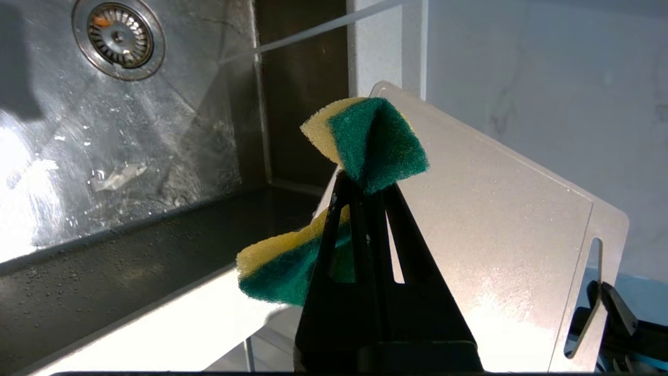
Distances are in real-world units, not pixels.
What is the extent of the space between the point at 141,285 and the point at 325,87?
0.407m

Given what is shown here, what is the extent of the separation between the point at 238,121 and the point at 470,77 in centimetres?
48.4

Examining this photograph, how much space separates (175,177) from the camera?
1.781 feet

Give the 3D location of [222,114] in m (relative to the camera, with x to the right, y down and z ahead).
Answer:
(-0.197, -0.137, 0.602)

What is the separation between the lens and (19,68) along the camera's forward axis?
14.94 inches

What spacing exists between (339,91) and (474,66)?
0.323m

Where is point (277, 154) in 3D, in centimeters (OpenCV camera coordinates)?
(-11.2, -7.4, 67.5)

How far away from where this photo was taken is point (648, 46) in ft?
1.841

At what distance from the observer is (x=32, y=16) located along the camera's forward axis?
38.1 centimetres

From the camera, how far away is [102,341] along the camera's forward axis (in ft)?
0.956

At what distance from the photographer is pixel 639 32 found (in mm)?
561

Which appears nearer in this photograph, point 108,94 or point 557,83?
point 108,94

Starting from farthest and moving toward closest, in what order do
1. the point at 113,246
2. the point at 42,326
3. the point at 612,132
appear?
the point at 612,132 → the point at 113,246 → the point at 42,326

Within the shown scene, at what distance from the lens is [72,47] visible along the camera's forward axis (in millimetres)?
420

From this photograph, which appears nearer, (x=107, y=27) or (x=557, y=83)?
(x=107, y=27)

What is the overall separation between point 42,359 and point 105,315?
5.4 cm

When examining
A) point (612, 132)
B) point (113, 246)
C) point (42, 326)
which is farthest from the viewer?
point (612, 132)

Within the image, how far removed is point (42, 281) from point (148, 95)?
278mm

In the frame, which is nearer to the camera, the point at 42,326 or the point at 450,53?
the point at 42,326

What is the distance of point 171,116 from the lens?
53.3cm

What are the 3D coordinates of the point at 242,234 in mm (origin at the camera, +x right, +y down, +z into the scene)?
(-130, 59, 484)

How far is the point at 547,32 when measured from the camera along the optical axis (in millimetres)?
623

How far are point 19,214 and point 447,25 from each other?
0.768 metres
